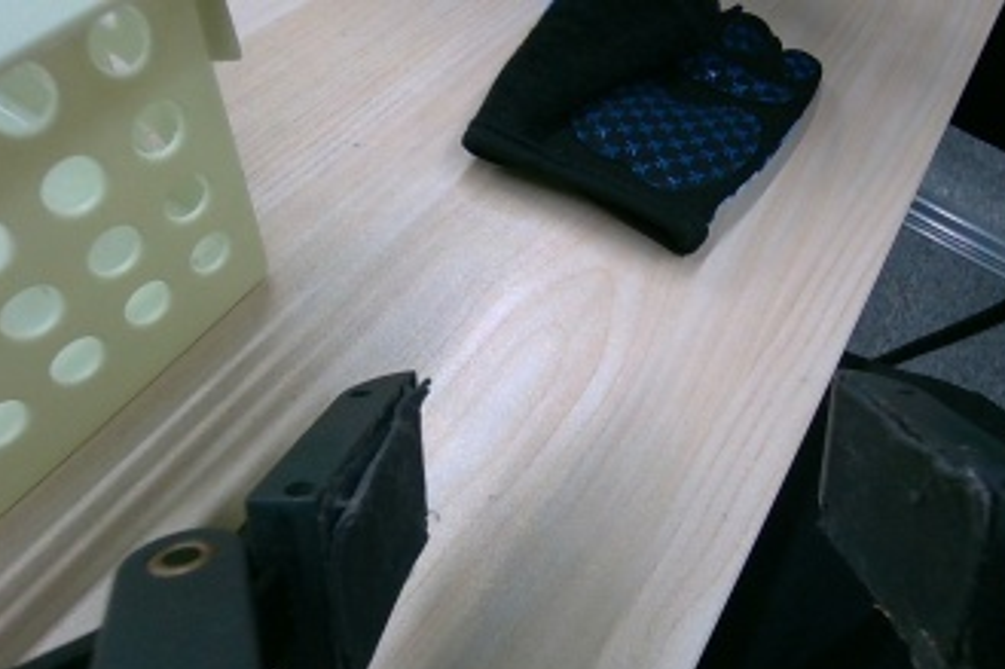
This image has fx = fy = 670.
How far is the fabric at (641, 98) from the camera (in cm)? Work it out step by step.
Actual size ≈ 7.7 cm
Opposite edges: (526, 42), (765, 158)
Apparent size = √((765 - 526)² + (158 - 42)²) = 266 px
Distance = focal length · actual size / apparent size = 670 · 7.7 / 266 = 19.4 cm
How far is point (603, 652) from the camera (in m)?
0.127
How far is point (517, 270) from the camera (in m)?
0.168
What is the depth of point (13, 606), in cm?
11.4
